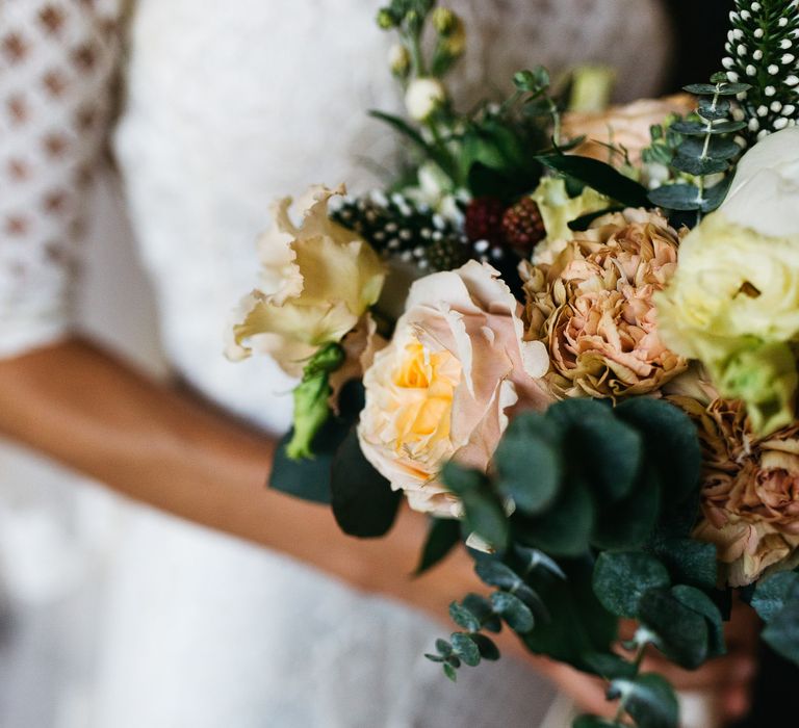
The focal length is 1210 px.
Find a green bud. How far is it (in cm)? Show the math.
Position in the image: (313, 399)
Opposite edges: (295, 459), (330, 344)
Apparent size = √((330 − 295)² + (459 − 344)²) = 120 px
Real size ≈ 4.4 cm
Distance from the camera = focal length × real size / apparent size = 1210 × 4.4 / 120 = 44.4 cm
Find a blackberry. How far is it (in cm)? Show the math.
Position in the image: (523, 227)
Opposite edges: (522, 256), (524, 198)
Apparent size = √((524 − 522)² + (256 − 198)²) = 58 px
Real size ≈ 2.1 cm
Distance from the camera = focal length × real size / apparent size = 1210 × 2.1 / 58 = 43.8 cm
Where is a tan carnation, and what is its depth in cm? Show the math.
Position in the image: (606, 307)
Opposite edges: (589, 394), (624, 211)
Apparent size = √((624 − 589)² + (394 − 211)²) = 186 px
Real size ≈ 5.7 cm
Distance from the camera = focal length × real size / apparent size = 1210 × 5.7 / 186 = 37.1 cm
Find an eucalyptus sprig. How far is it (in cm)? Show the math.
Position in the image: (703, 150)
Opposite edges: (686, 210), (725, 76)
Apparent size = √((725 − 686)² + (210 − 76)²) = 140 px
Real size ≈ 4.4 cm
Distance from the camera = focal length × real size / apparent size = 1210 × 4.4 / 140 = 38.0 cm
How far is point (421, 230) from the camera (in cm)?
47.0
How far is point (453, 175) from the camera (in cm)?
49.3
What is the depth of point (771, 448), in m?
0.362
